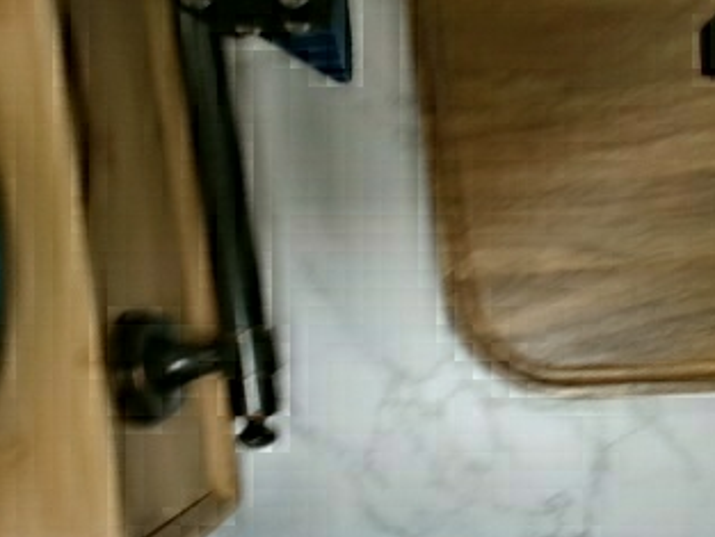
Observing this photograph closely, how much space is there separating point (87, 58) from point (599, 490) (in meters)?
0.315

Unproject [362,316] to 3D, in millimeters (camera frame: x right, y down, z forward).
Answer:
(2, 26, 375)

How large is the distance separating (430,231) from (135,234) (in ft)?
0.480

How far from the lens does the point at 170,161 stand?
370mm

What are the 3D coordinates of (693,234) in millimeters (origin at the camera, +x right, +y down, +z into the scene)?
(161, -16, 334)

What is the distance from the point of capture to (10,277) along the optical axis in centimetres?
26.6

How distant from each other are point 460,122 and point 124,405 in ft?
0.680

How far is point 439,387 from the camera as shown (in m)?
0.366

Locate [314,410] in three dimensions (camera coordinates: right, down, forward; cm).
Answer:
(-2.3, 7.6, 37.7)

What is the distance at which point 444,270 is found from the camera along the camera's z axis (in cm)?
35.3

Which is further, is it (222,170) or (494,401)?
(494,401)

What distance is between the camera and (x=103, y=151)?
30.7 centimetres

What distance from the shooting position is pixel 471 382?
36.3 centimetres

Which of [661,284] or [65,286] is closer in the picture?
[65,286]

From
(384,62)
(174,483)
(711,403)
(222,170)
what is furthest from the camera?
(384,62)

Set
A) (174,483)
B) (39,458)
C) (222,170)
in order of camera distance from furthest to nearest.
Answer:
(174,483) → (222,170) → (39,458)

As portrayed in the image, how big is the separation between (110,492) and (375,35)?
0.260 metres

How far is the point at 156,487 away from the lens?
0.303m

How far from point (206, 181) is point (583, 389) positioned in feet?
0.661

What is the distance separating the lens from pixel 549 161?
1.141 ft

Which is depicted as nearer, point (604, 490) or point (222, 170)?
point (222, 170)

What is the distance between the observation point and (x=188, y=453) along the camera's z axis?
1.108 ft

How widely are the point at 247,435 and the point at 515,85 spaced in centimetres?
21.3
